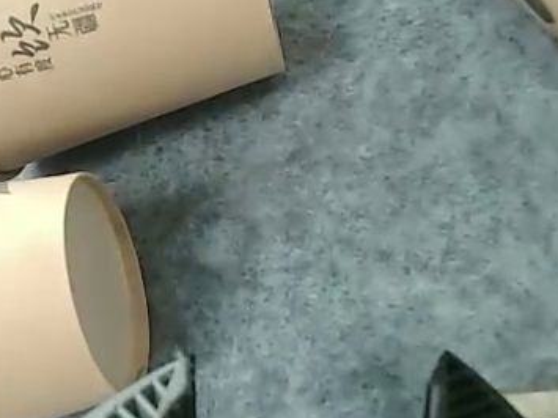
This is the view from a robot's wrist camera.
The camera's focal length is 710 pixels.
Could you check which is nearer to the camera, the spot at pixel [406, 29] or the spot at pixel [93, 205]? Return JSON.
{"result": "spot at pixel [93, 205]"}

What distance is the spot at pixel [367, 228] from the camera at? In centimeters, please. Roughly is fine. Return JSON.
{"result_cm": 16}

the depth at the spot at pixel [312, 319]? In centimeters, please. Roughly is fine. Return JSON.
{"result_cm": 16}

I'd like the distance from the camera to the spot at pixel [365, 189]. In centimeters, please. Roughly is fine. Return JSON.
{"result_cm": 17}

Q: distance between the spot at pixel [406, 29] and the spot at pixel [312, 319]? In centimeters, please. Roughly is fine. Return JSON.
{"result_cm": 8}

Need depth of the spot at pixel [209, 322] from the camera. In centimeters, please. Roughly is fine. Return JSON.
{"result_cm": 17}

